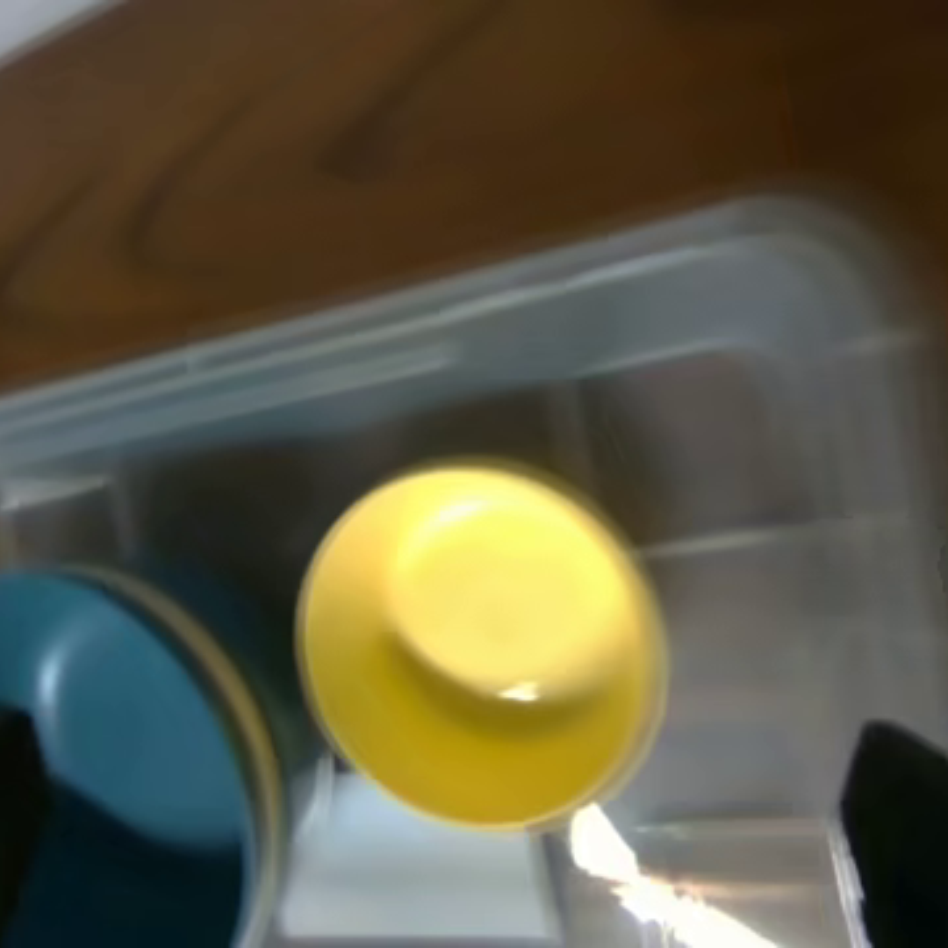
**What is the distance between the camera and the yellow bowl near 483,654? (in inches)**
12.3 in.

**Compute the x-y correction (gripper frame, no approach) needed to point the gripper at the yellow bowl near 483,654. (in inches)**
Right 0.7 in, then down 4.7 in.

